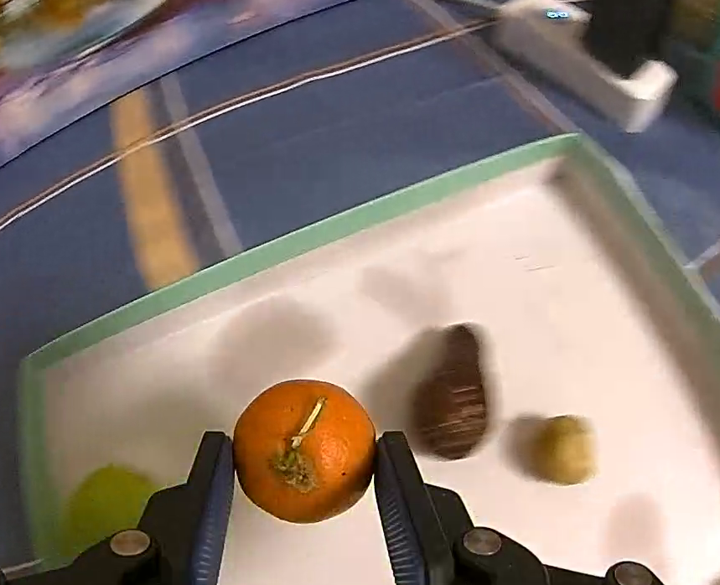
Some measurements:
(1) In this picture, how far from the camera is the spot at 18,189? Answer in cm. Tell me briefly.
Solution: Roughly 30.0 cm.
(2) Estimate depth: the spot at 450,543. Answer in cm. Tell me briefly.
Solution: Somewhere near 7.9 cm.
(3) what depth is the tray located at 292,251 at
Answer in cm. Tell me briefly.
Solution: Estimated at 22.4 cm.
